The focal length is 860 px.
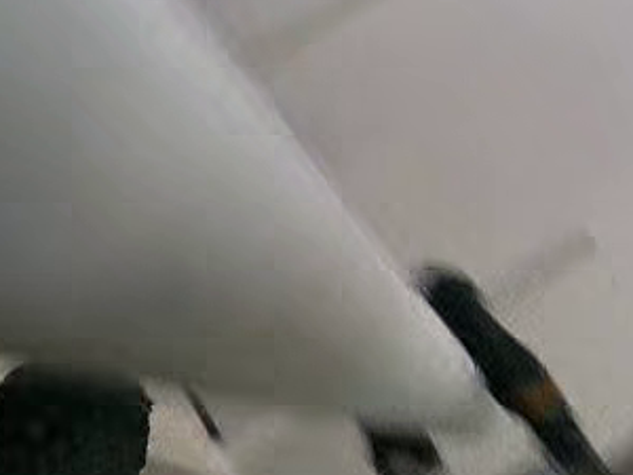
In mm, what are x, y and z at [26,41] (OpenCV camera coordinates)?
(-22, -14, 66)

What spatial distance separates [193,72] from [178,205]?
13 millimetres

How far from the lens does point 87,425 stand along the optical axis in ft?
0.280

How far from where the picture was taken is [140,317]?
0.089m

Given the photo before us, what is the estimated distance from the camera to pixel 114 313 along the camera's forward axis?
0.087 meters

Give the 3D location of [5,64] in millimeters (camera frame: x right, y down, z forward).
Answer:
(-23, -13, 65)

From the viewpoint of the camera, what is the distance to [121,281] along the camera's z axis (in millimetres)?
84

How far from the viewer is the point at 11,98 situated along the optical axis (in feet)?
0.218

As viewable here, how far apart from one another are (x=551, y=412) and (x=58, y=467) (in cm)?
19.9

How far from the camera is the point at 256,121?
0.097 metres

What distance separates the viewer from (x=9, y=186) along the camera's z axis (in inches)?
2.75

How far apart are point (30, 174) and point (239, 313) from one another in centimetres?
3.7

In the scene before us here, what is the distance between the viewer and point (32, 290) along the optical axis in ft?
0.255

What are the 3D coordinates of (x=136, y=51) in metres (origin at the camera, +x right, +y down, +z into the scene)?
(-0.015, -0.016, 0.075)

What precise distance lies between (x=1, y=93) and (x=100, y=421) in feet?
0.122

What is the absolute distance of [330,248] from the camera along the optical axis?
115 millimetres
